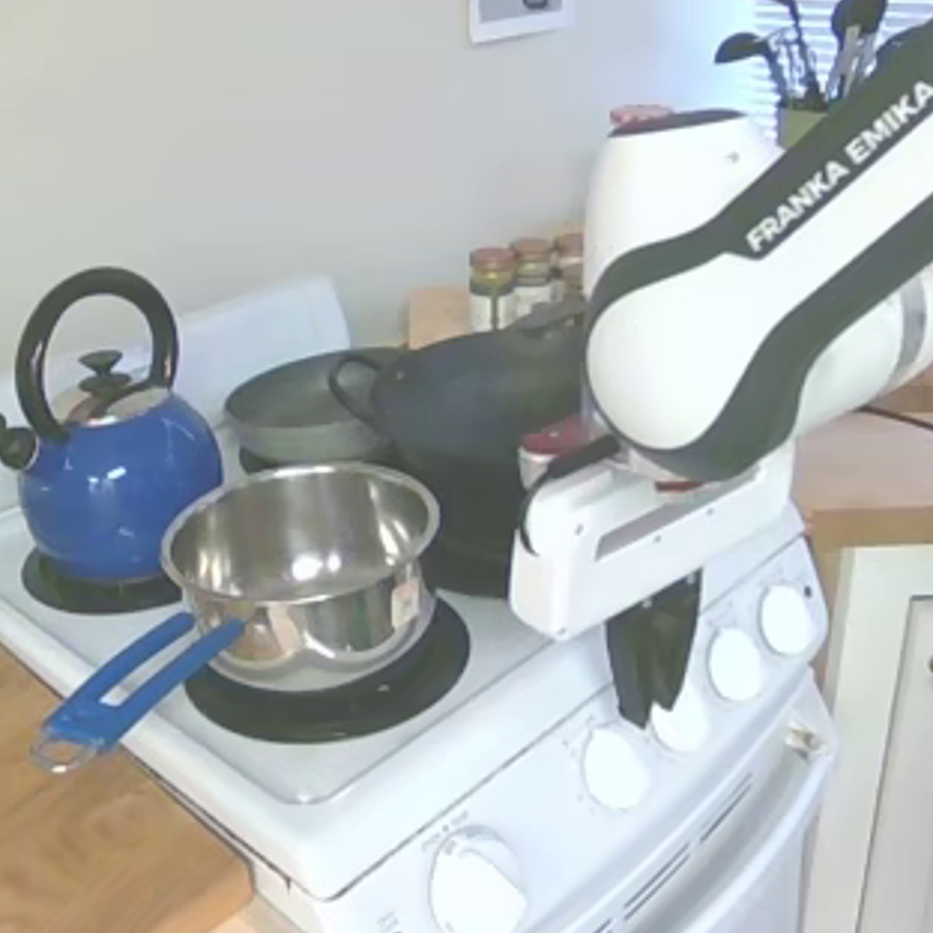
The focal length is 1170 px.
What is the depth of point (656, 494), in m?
0.614
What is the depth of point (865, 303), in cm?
40.8
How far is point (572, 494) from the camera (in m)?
0.590
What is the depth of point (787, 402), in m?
0.440
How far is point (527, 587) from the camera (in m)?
0.601
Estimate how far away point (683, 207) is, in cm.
54.8
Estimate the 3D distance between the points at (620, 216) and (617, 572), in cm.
18.5
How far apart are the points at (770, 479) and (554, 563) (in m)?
0.173
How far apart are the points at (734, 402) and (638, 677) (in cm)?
27.5
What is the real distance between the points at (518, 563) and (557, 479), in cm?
5.2
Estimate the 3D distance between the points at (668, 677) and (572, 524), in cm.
17.0
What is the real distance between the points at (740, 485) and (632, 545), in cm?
9.3
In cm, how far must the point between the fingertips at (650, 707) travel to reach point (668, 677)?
2.2
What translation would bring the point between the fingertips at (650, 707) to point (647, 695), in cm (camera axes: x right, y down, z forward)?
-0.8, -1.4, -2.5
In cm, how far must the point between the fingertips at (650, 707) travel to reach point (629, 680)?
3.5
